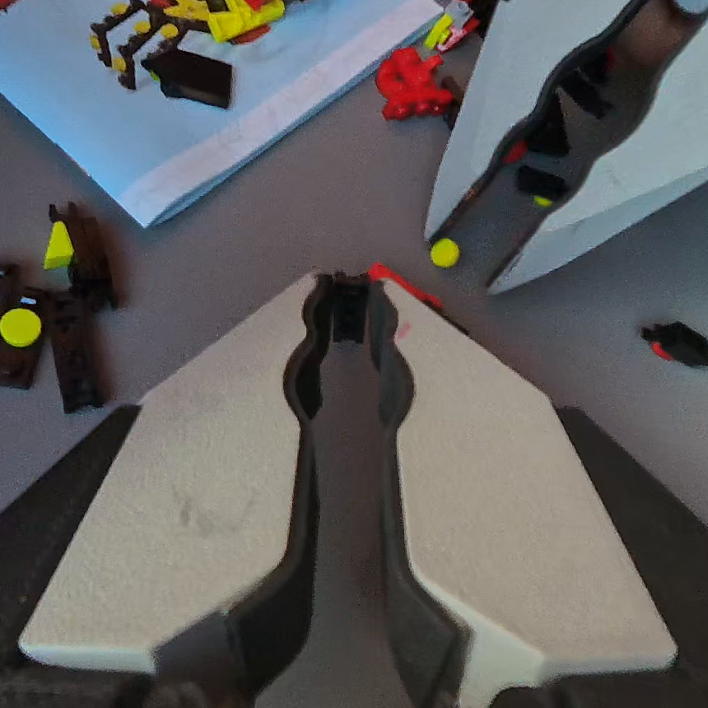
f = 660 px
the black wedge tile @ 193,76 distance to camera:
17.8 centimeters
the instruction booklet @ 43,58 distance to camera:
16.7 centimeters
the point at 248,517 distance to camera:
7.9 centimeters
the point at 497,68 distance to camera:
16.8 centimeters
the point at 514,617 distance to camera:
6.8 centimeters
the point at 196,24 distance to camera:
19.1 centimeters
